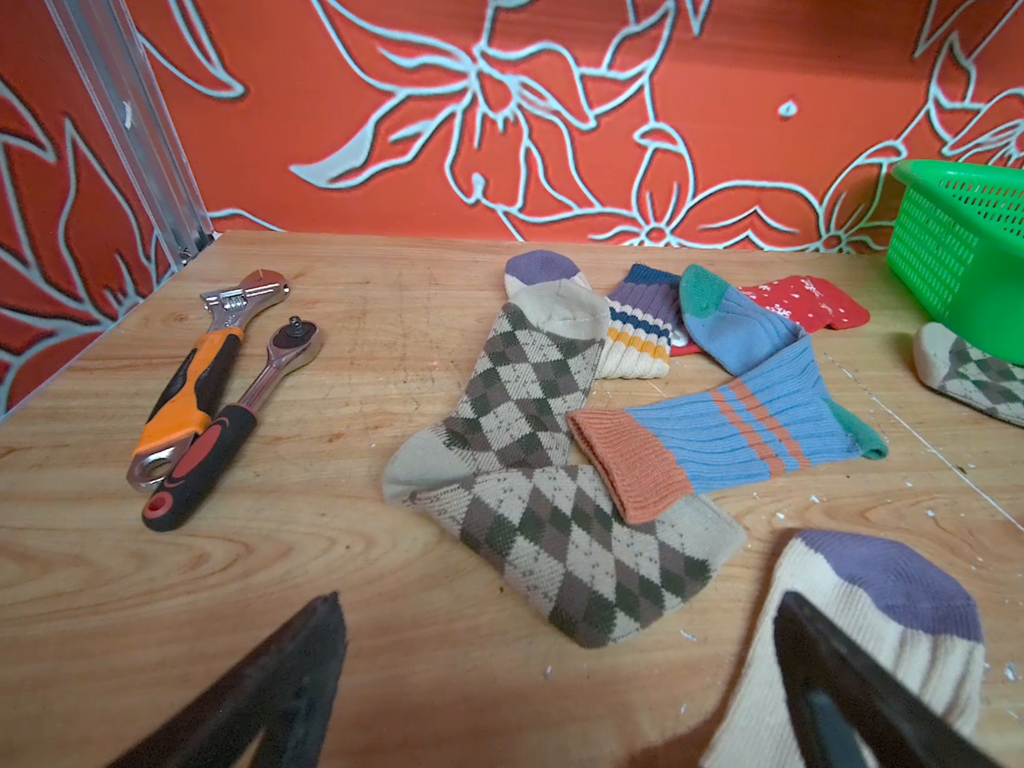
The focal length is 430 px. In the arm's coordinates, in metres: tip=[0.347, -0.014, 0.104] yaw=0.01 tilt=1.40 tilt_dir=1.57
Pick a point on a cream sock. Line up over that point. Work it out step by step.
Cream sock: at (895, 599)
Spot straight below the gripper: (537, 748)
Error right in the image ≈ 0.157 m
Error up in the image ≈ 0.049 m
Image right, in the arm's axes = (cos(yaw), sin(yaw)) = (cos(0.01), sin(0.01)) = (1.000, 0.010)
Image up, in the arm's axes = (-sin(yaw), cos(yaw)) = (-0.010, 1.000)
Move = error right × image right + error up × image up = 0.157 × (1.000, 0.010) + 0.049 × (-0.010, 1.000) = (0.157, 0.051) m
Goal = tip + move = (0.347, -0.014) + (0.157, 0.051) = (0.504, 0.037) m
Distance to move = √(0.157² + 0.051²) = 0.165 m
Lined up to begin with (within 0.02 m)? 0.165 ≥ 0.02, so no
